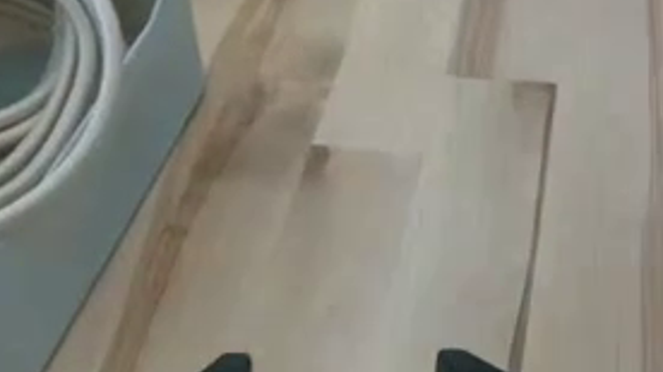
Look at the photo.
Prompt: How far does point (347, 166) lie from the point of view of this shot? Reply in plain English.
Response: Depth: 0.30 m.

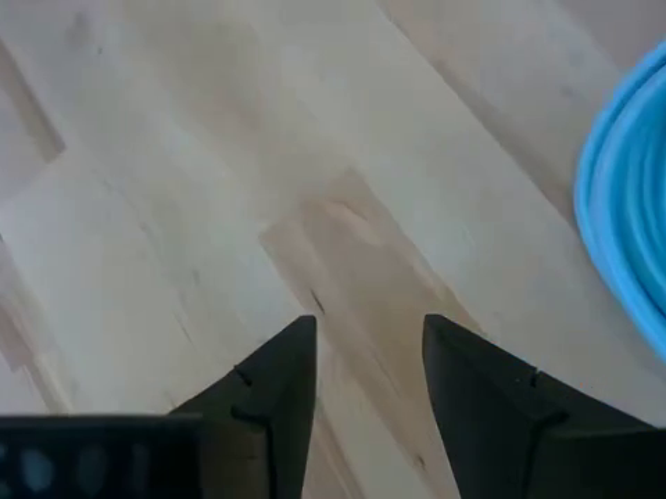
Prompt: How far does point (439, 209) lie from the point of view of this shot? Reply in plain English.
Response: Depth: 0.15 m.

